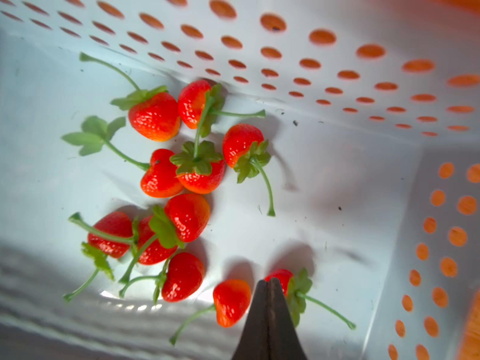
So is the small red green-capped strawberry at column 246, row 155 left of the fingers, or right of them? Answer in a sentence. -> The answer is left.
How much more must the gripper move forward for its fingers to be level with the small red green-capped strawberry at column 246, row 155 (inches)? Tell me briefly. -> 1.7 inches in the pointing direction.
To point my fingers straight at the small red green-capped strawberry at column 246, row 155, up or down in my image? Answer in a sentence. -> Nudge it up.
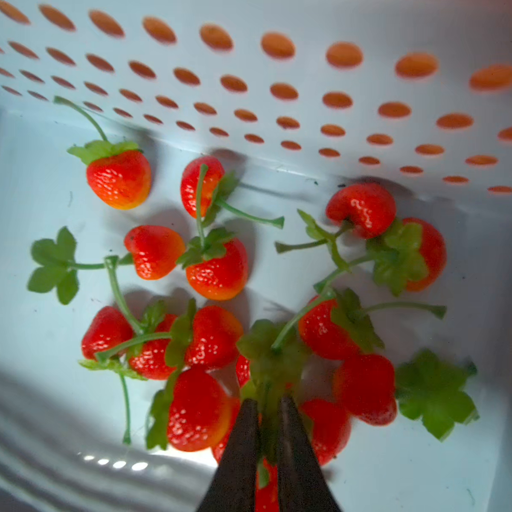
So is the small red green-capped strawberry at column 155, row 246 left of the fingers, or right of them? Answer in a sentence. -> The answer is left.
How much more must the gripper move forward for its fingers to be level with the carried berry at column 201, row 402 (inches)? Tell me briefly. -> 0.5 inches in the pointing direction.
To point my fingers straight at the small red green-capped strawberry at column 155, row 246, up or down in my image? Answer in a sentence. -> Nudge it up.
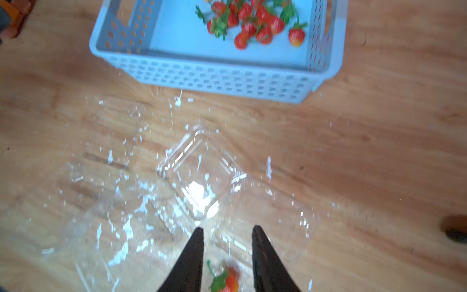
So is the strawberry at column 276, row 24 left of the fingers, or right of them? Answer in a sentence. -> The answer is right.
How much more must the gripper move forward for its fingers to be level with the light-blue basket at column 166, row 50 (inches)? Tell me briefly. -> 10.2 inches in the pointing direction.
To point my fingers straight at the light-blue basket at column 166, row 50, up or down in my image? Answer in a sentence. -> Nudge it up.
